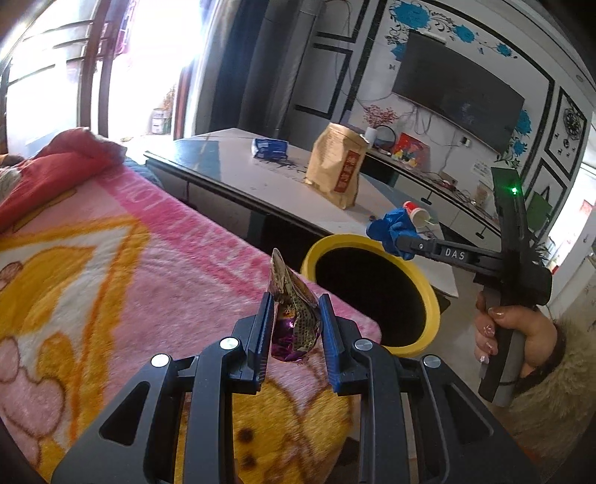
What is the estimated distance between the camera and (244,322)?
94 mm

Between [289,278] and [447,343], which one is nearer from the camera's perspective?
[289,278]

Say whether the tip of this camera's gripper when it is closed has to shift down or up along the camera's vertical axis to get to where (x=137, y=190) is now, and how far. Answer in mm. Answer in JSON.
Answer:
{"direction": "up", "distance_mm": 127}

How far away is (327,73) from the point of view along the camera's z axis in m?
1.81

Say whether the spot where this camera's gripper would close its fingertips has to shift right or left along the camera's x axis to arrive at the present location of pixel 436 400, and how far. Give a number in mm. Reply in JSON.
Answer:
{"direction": "right", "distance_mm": 40}

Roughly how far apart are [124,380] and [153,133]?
3096mm

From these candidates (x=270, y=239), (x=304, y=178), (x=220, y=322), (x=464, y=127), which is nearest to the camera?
(x=220, y=322)

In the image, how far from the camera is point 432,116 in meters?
1.61

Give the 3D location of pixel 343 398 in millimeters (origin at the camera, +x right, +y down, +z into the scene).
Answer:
(41, 136, 167)

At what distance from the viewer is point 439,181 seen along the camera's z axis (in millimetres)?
1774

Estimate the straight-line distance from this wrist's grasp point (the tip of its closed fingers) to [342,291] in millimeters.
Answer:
427

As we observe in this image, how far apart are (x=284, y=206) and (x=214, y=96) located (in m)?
1.42

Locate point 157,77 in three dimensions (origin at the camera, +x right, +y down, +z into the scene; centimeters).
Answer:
(-152.1, -182.2, 163.9)

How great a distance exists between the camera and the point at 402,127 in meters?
1.80

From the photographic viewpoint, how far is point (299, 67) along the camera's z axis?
1.66 metres

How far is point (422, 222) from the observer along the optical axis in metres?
0.81

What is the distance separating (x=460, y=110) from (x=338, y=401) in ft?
7.71

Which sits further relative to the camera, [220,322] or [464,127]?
[464,127]

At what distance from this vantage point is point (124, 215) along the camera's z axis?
26.4 cm

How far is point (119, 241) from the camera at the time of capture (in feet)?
0.74

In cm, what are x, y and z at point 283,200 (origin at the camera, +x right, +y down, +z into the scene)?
(-4.1, -13.5, 69.4)

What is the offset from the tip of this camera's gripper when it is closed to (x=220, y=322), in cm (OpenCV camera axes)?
(-7.1, 3.8, 6.8)

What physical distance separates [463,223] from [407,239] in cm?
193.2

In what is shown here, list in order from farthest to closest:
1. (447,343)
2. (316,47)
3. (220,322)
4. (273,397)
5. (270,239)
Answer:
(316,47) → (447,343) → (270,239) → (220,322) → (273,397)

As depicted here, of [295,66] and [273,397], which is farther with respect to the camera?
[295,66]

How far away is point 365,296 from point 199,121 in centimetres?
171.6

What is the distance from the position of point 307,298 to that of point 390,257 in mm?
402
